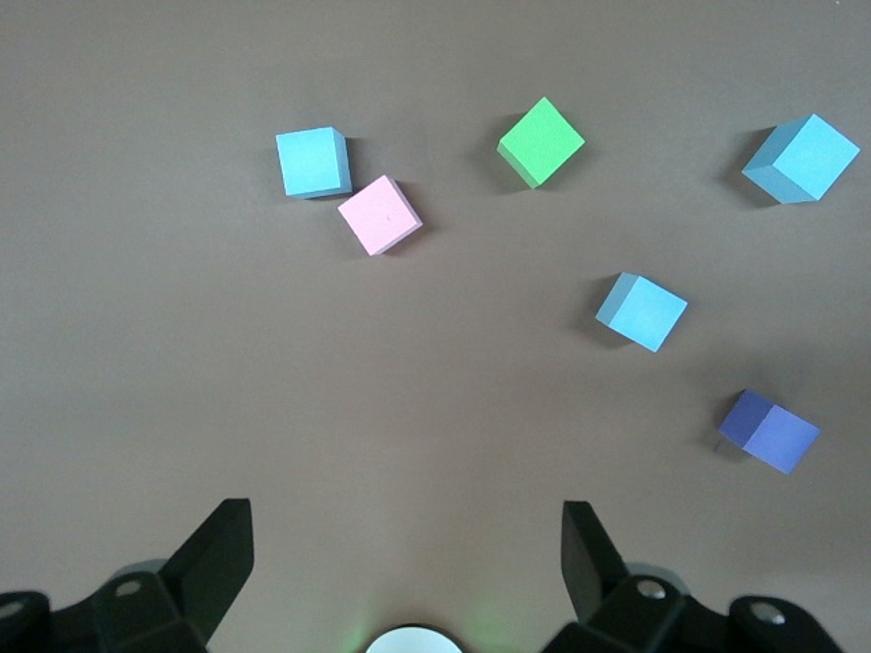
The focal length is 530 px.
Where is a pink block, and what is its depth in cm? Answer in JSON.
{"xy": [379, 214], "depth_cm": 54.5}
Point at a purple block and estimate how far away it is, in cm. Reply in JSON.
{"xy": [772, 434], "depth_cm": 56.3}
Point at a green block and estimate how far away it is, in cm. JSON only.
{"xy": [539, 143], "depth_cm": 52.3}
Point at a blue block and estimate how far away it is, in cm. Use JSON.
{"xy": [806, 153], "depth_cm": 51.3}
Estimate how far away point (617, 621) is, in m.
0.094
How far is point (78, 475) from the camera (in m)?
0.686
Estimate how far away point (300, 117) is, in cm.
58.9
